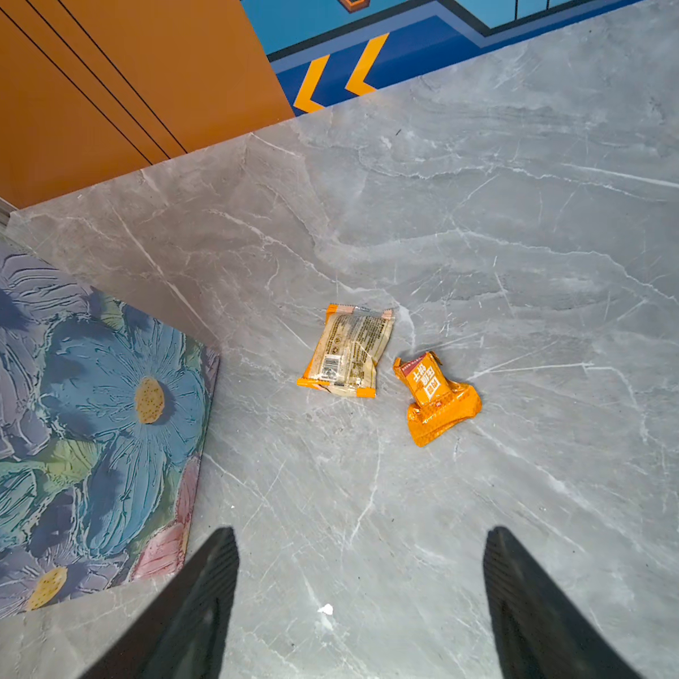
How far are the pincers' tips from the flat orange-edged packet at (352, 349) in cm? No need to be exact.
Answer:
28 cm
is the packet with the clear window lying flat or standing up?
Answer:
lying flat
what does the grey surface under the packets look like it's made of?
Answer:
it looks like polished marble or marble-look tile.
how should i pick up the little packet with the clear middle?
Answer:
gently, by its edges
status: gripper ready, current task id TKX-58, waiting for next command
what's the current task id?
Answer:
TKX-58
